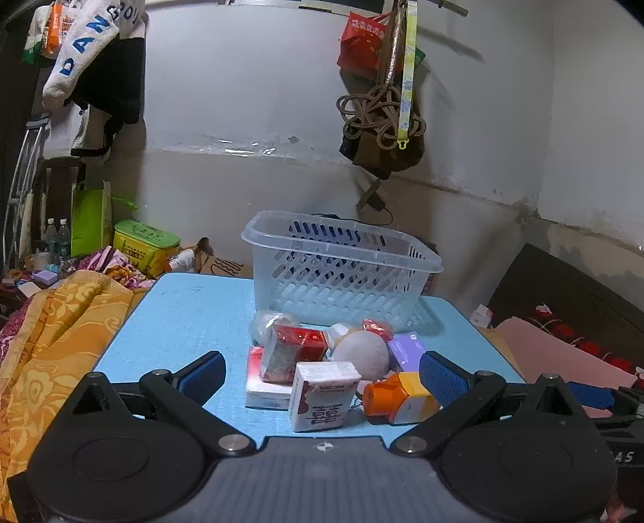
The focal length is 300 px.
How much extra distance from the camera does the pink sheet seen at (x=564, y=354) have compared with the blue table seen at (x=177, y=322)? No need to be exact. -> 31 centimetres.
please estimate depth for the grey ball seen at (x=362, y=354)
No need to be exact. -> 31 centimetres.
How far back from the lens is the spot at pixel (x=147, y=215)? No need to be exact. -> 109 centimetres.
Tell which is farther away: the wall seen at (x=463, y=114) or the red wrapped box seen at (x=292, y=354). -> The wall.
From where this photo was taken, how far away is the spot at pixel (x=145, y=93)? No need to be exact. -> 89 centimetres.
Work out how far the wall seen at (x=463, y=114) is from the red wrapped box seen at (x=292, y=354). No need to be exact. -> 126 centimetres.
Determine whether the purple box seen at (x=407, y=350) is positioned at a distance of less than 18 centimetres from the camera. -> No.
